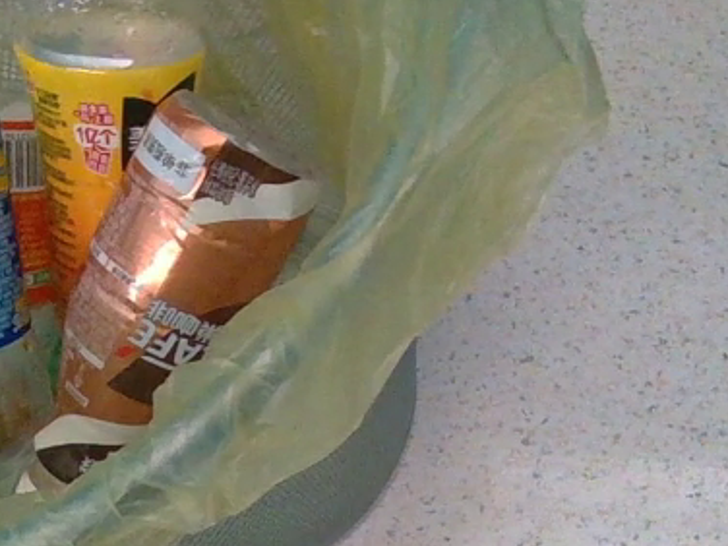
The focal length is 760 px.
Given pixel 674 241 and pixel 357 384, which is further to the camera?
pixel 674 241

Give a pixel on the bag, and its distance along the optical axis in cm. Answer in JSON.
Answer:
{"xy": [454, 171], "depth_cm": 10.5}

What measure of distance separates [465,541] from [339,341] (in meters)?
0.29

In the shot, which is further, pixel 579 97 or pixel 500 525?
pixel 500 525

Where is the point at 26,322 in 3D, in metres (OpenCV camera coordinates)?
(-0.125, 0.018, 0.271)

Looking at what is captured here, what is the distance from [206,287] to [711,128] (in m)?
0.34

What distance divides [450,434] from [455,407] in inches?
0.59

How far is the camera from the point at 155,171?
0.22m

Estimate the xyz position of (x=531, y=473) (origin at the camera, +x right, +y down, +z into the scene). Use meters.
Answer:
(0.083, 0.100, 0.377)

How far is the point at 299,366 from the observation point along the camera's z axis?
0.11 m

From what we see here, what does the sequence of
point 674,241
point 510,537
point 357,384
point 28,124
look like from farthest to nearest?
point 674,241 > point 510,537 > point 28,124 > point 357,384

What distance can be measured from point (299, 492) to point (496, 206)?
0.13 m

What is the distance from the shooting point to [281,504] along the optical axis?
0.23 metres

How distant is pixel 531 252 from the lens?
430mm

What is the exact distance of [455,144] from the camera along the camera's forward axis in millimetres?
103

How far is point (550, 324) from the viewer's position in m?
0.41

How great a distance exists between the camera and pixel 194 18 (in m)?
0.27

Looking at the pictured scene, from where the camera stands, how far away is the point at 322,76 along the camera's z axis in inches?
11.27
